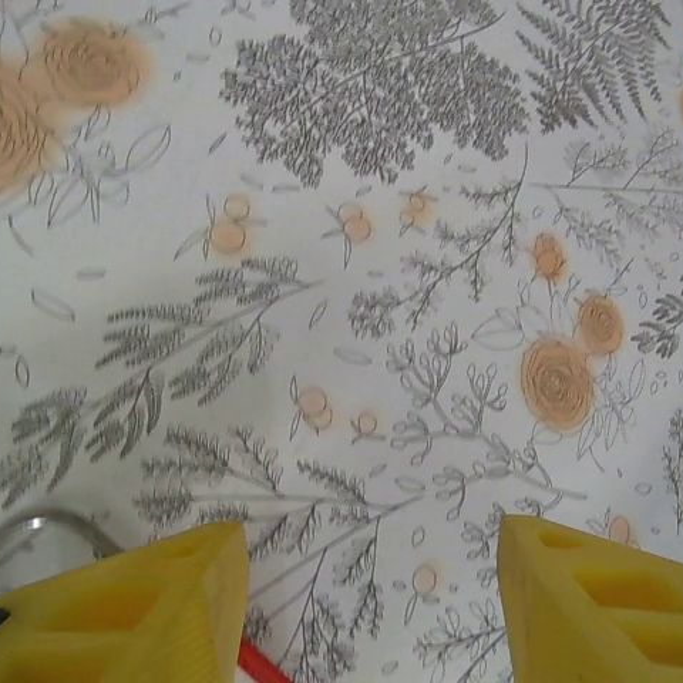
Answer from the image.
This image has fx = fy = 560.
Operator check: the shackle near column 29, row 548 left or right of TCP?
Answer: left
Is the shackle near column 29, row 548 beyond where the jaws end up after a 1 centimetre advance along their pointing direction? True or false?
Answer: True
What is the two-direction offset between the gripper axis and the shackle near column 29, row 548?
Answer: 85 mm to the left, then 35 mm down
